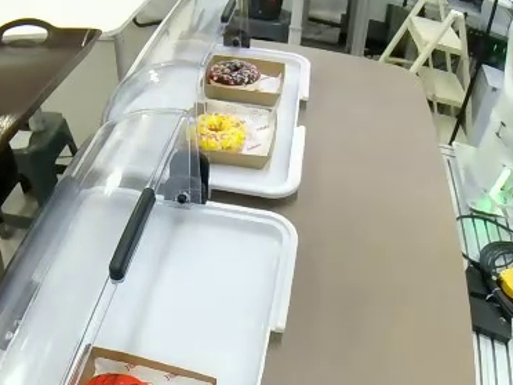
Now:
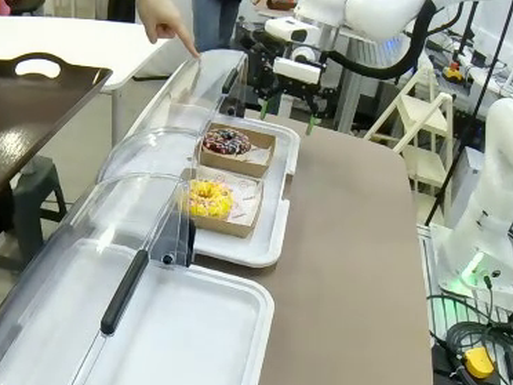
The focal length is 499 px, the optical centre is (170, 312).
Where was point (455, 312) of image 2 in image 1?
[487, 232]
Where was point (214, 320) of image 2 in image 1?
[236, 256]
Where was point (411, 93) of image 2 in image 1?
[421, 13]
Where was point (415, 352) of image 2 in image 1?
[449, 275]
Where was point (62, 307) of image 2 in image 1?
[70, 256]
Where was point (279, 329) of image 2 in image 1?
[305, 260]
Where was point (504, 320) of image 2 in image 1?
out of view
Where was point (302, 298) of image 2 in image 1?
[327, 226]
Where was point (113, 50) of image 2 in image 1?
out of view
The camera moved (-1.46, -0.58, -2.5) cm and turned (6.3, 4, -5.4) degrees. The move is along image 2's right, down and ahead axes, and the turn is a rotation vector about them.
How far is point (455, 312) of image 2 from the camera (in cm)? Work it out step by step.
Same point in image 1: (487, 232)
Lens distortion: too large to triangulate
Depth ~ 92.2 cm
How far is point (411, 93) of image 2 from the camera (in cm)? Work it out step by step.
Same point in image 1: (421, 13)
Lens distortion: too large to triangulate
Depth ~ 195.9 cm
